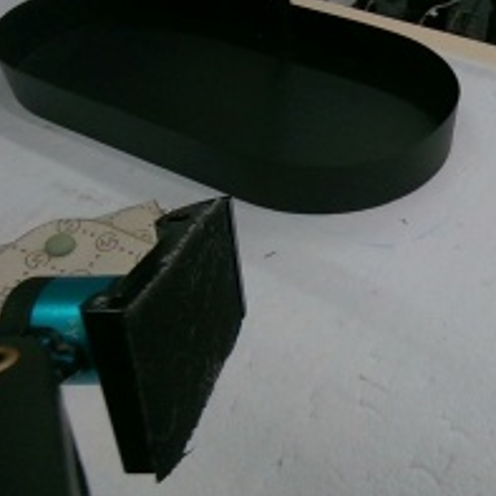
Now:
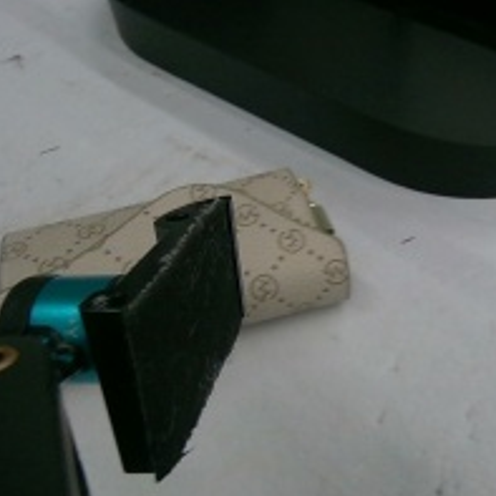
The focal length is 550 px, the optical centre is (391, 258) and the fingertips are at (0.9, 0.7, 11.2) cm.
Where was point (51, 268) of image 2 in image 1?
out of view
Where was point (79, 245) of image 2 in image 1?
out of view
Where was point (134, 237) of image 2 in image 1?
[0, 269]
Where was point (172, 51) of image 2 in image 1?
[63, 107]
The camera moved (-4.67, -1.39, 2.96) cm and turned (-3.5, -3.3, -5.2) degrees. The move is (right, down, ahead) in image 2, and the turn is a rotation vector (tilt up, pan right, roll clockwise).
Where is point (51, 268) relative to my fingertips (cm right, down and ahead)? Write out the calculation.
Same point in image 1: out of view, so can't triangulate
Estimated depth ≈ 16.8 cm
Right of the camera = (x − centre x) × depth ÷ focal length = (51 − 391) × 16.8 ÷ 550 = -10.4 cm
Down from the camera = (y − centre y) × depth ÷ focal length = (268 − 258) × 16.8 ÷ 550 = 0.3 cm
Offset = (right, down, depth) − fingertips = (-10.4, 0.3, 16.8) − (0.9, 0.7, 11.2) = (-11.3, -0.4, 5.6) cm
Between the fingers? no
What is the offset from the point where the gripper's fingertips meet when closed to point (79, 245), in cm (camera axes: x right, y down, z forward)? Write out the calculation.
Same point in image 1: out of view, so can't triangulate
Estimated depth ≈ 17.5 cm
Right of the camera = (x − centre x) × depth ÷ focal length = (79 − 391) × 17.5 ÷ 550 = -9.9 cm
Down from the camera = (y − centre y) × depth ÷ focal length = (245 − 258) × 17.5 ÷ 550 = -0.4 cm
Offset = (right, down, depth) − fingertips = (-9.9, -0.4, 17.5) − (0.9, 0.7, 11.2) = (-10.8, -1.1, 6.3) cm
Between the fingers? no
